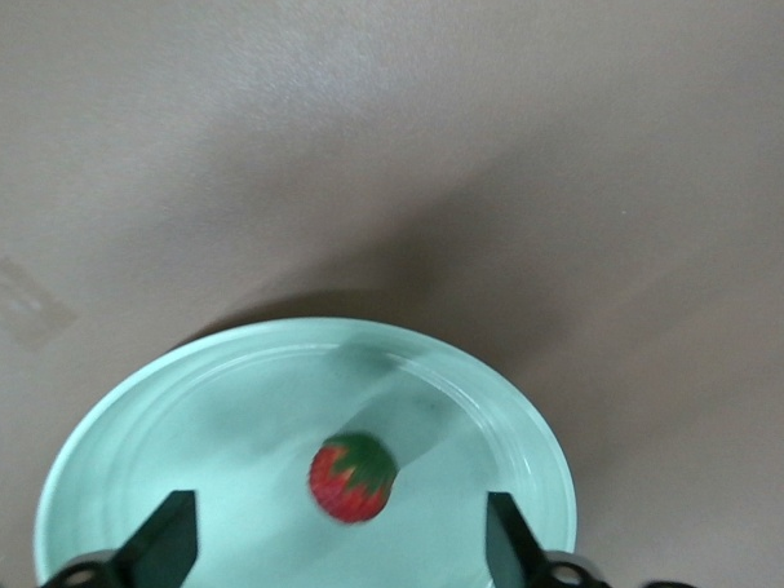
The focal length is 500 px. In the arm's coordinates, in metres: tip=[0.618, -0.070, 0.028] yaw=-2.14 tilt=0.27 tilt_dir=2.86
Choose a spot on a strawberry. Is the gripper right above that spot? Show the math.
Strawberry: pixel (354, 471)
Going straight down, the gripper lands at: (342, 485)
Gap right in the picture: about 0.004 m
Gap up in the picture: about 0.003 m
Picture right, in the arm's axes = (cos(yaw), sin(yaw)) = (cos(-2.14), sin(-2.14)) = (-0.539, -0.842)
Picture up, in the arm's axes = (-sin(yaw), cos(yaw)) = (0.842, -0.539)
Move = gap right * picture right + gap up * picture up = 0.004 * (-0.539, -0.842) + 0.003 * (0.842, -0.539) = (0.000, -0.005) m
Target = tip + move = (0.618, -0.070) + (0.000, -0.005) = (0.618, -0.075) m
Length of the move = sqrt(0.000^2 + (-0.005)^2) = 0.005 m
Lined up (within 0.02 m)? 0.005 < 0.02, so yes
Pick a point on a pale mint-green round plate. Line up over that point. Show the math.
Pale mint-green round plate: pixel (225, 419)
Going straight down, the gripper lands at: (342, 485)
Gap right in the picture: about -0.043 m
Gap up in the picture: about 0.014 m
Picture right, in the arm's axes = (cos(yaw), sin(yaw)) = (cos(-2.14), sin(-2.14)) = (-0.539, -0.842)
Picture up, in the arm's axes = (-sin(yaw), cos(yaw)) = (0.842, -0.539)
Move = gap right * picture right + gap up * picture up = -0.043 * (-0.539, -0.842) + 0.014 * (0.842, -0.539) = (0.035, 0.029) m
Target = tip + move = (0.618, -0.070) + (0.035, 0.029) = (0.653, -0.041) m
Length of the move = sqrt(0.035^2 + 0.029^2) = 0.045 m
Already lined up (within 0.02 m)? 0.045 >= 0.02, so no
